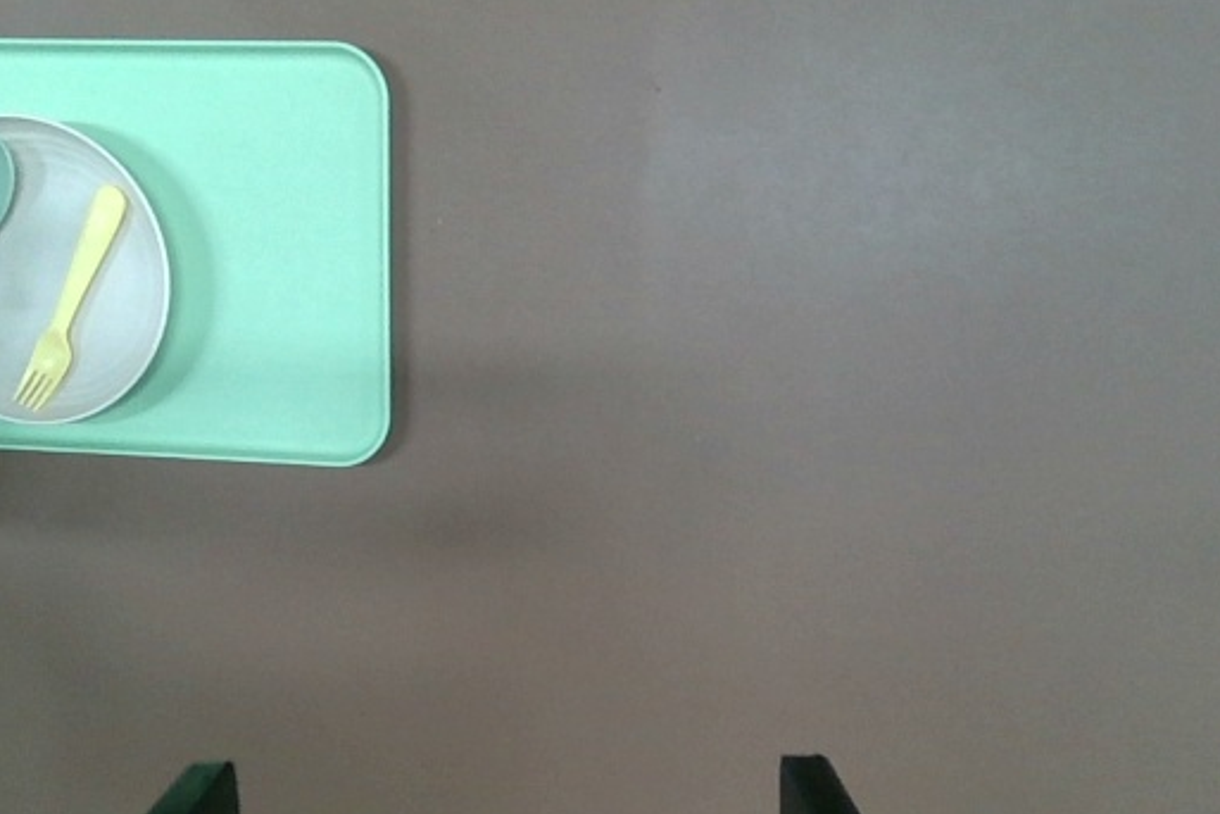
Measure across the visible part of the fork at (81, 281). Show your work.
Real size ≈ 16.2 cm
Edge pixels: (32, 407), (119, 188)
Size in the image = √((119 − 32)² + (407 − 188)²) = 236 px
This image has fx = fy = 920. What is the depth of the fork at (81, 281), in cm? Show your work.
Distance from the camera = focal length × real size ÷ size in the image = 920 × 16.2 ÷ 236 = 63.2 cm
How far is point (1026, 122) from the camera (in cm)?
53.7
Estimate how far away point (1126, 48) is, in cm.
52.4
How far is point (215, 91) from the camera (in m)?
0.579
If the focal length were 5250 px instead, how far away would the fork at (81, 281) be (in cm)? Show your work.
Distance from the camera = focal length × real size ÷ size in the image = 5250 × 16.2 ÷ 236 = 360.4 cm
